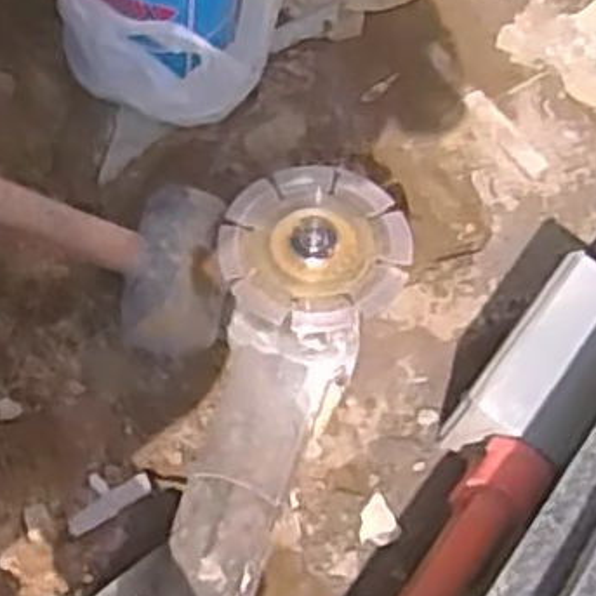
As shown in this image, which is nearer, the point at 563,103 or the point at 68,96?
the point at 68,96

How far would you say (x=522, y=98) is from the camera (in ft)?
2.606

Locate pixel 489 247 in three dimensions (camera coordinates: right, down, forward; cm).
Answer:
(12.6, -3.5, 73.3)

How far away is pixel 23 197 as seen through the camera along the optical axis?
604 mm

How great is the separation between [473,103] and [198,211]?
0.250 m

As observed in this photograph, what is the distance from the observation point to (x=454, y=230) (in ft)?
2.439

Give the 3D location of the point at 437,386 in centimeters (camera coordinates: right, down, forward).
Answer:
(8.4, 5.3, 68.4)

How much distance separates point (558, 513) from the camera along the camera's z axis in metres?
0.499

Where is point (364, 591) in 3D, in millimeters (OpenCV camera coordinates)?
(34, 160, 620)

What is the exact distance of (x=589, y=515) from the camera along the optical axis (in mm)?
500

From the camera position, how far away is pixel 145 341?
0.672 meters

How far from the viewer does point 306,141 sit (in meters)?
0.771

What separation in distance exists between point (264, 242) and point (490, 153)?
0.226 metres

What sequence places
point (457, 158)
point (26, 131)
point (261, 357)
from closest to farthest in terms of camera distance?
point (261, 357) < point (26, 131) < point (457, 158)

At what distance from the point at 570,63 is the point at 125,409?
0.419 meters

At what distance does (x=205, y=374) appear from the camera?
2.233 ft

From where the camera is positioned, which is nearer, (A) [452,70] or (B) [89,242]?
(B) [89,242]

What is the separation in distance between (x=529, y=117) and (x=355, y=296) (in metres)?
0.257

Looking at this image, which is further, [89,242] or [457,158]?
[457,158]

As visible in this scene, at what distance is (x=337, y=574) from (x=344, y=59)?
14.81 inches

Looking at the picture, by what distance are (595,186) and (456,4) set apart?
7.06 inches

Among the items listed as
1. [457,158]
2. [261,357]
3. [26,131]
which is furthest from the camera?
[457,158]

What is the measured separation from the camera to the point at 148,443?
0.650m
